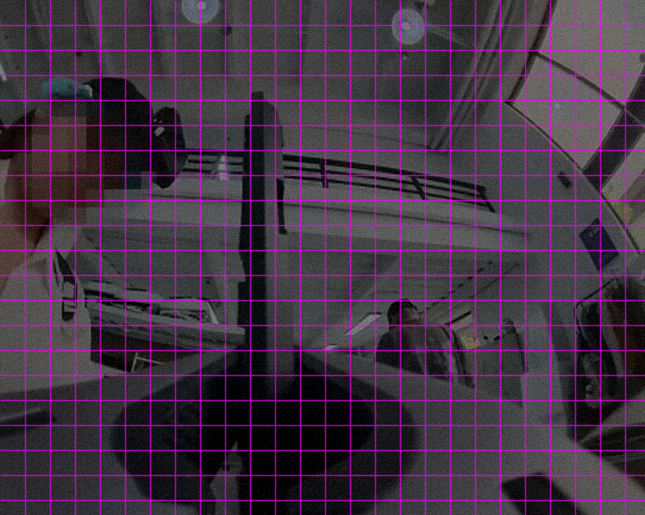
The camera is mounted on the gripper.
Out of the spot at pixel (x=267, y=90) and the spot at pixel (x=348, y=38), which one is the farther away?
the spot at pixel (x=267, y=90)

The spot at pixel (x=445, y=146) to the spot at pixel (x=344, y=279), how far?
about 3.12m

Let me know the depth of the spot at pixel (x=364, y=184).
about 2.75m

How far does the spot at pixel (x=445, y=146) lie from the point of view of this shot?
about 3.87m

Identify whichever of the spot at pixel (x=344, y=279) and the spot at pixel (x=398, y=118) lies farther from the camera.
the spot at pixel (x=398, y=118)

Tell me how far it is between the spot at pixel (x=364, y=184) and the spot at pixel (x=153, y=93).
about 4.81m

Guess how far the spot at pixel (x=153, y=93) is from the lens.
about 3.27m

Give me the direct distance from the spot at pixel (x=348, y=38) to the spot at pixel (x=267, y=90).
about 1.87m

